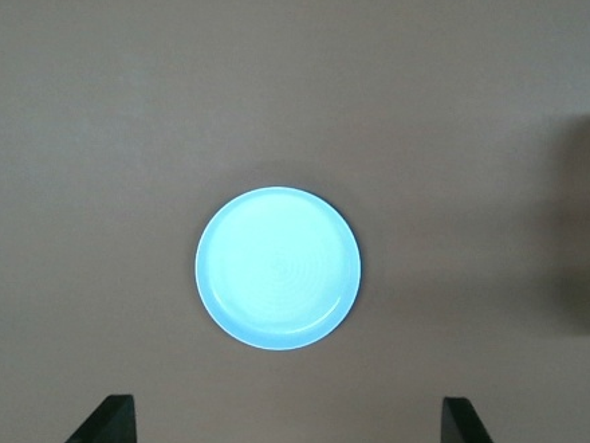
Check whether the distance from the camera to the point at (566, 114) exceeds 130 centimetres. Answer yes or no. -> no
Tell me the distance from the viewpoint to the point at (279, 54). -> It's roughly 58.1 centimetres from the lens.
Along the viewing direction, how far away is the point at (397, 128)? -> Its depth is about 58.2 centimetres.
